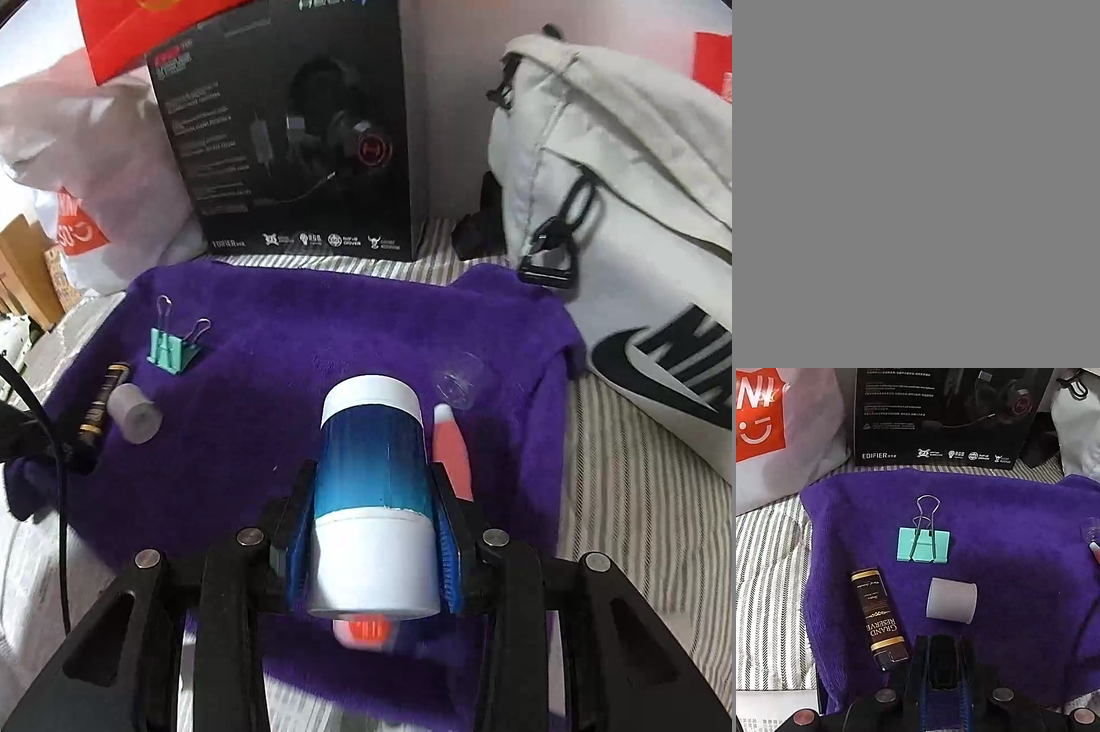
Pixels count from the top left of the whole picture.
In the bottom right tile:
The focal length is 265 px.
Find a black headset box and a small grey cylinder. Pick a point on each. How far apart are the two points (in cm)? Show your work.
Black headset box: at (959, 375), depth ~ 20.9 cm
Small grey cylinder: at (952, 600), depth ~ 17.6 cm
Difference in the image plane ~ 21.8 cm
Depth difference = 20.9 - 17.6 = 3.3 cm
Total distance = sqrt(difference in the image plane**2 + depth difference**2) = sqrt(21.8**2 + 3.3**2) = 22.0 cm
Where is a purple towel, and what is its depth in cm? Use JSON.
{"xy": [1010, 552], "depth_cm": 24.2}
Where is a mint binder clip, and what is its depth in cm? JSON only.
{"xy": [924, 544], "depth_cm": 21.3}
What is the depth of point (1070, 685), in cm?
18.2
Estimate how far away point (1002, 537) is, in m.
0.25
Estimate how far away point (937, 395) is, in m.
0.23
